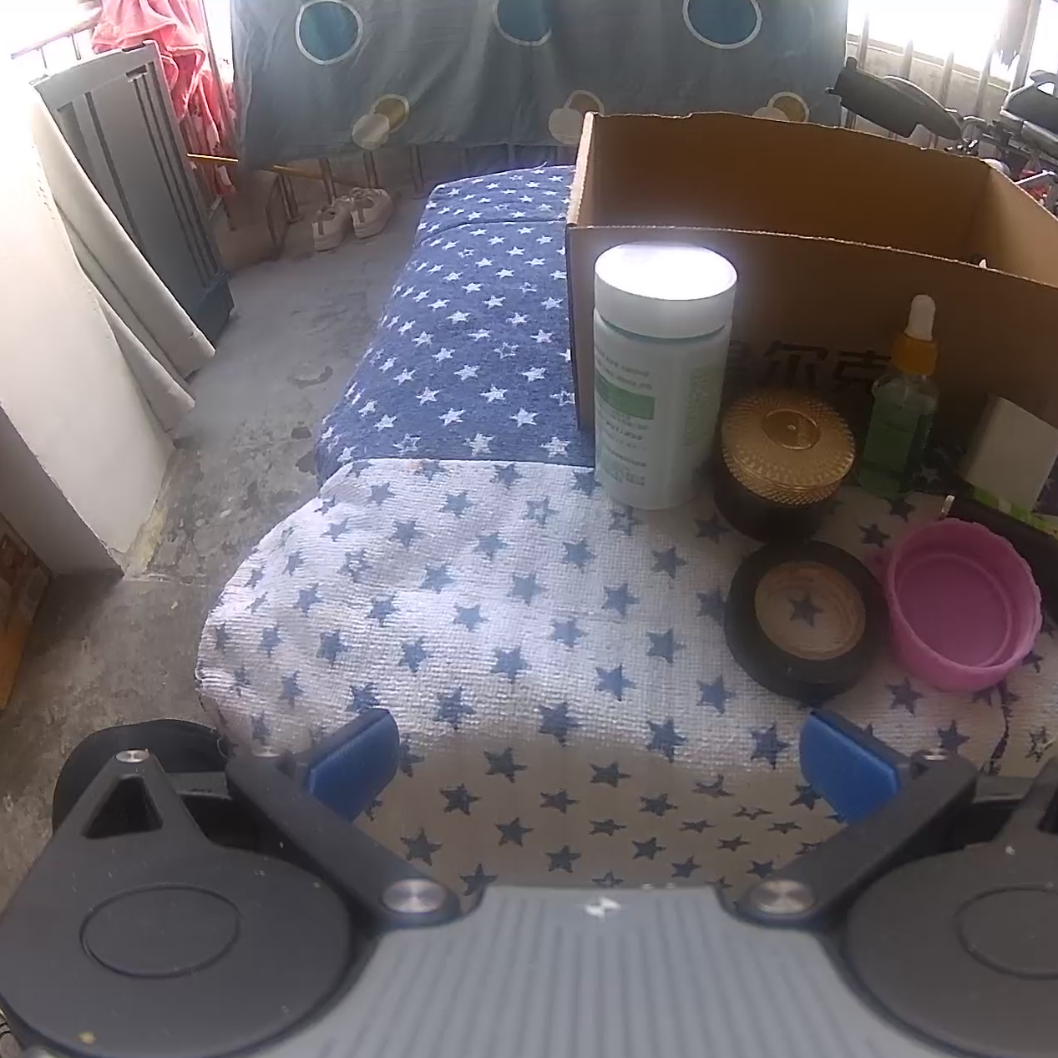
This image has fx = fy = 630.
If a tracker's offset is estimated x minus true x (rightward positive), and it put the estimate on the green dropper bottle at (899, 402) when the truth was the white bottle at (660, 376), is the offset positive or negative?
A: positive
B: negative
A

Suppose a light puff of air blows the white bottle at (660, 376) slightly toward the camera's left. Do the white bottle at (660, 376) and the pink lid end up closer together or further apart?
A: closer together
B: further apart
B

If the gripper were lined up over the white charger block at (1012, 452) but meant to reach the black tape roll, which way should it shift in the image, left or right?
A: left
B: right
A

